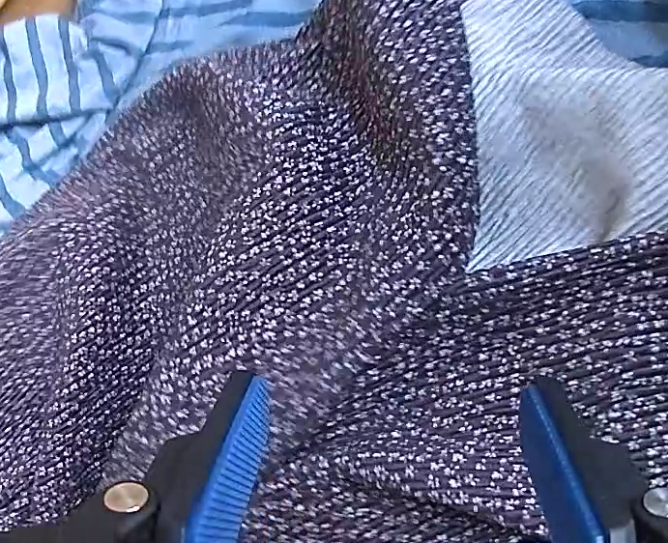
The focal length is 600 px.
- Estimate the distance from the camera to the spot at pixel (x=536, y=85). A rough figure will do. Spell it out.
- Eleven inches.
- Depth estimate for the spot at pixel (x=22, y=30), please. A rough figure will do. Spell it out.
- Twenty-one inches.
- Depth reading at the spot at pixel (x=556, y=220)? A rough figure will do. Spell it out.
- Ten inches.
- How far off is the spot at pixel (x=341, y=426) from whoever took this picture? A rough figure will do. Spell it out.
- Ten inches.
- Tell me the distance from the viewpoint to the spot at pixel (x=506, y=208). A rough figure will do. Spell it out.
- Ten inches.
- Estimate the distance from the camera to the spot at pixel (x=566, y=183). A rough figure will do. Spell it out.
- Ten inches.
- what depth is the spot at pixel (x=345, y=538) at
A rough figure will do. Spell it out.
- Ten inches.
